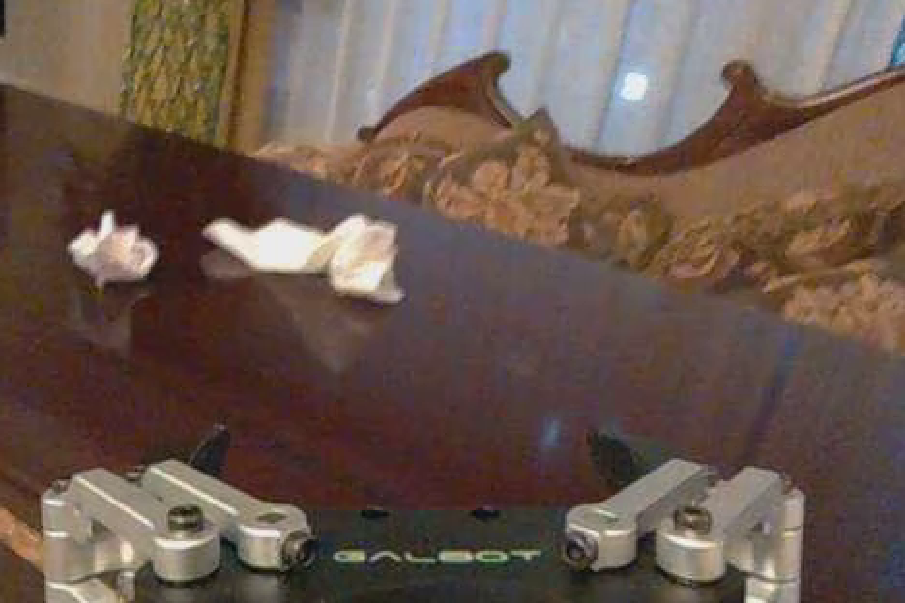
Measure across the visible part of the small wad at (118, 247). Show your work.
Real span ≈ 3.5 cm
Edge pixels: (90, 276), (138, 229)
Span in the image = sqrt((138 - 90)^2 + (276 - 229)^2) = 67 px
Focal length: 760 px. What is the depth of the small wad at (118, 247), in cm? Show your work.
Distance = focal length * real span / span in the image = 760 * 3.5 / 67 = 39.7 cm
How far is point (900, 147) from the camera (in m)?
1.460
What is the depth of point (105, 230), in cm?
40.4
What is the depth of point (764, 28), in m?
2.145
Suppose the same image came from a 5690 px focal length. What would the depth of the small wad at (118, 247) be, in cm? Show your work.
Distance = focal length * real span / span in the image = 5690 * 3.5 / 67 = 297.2 cm
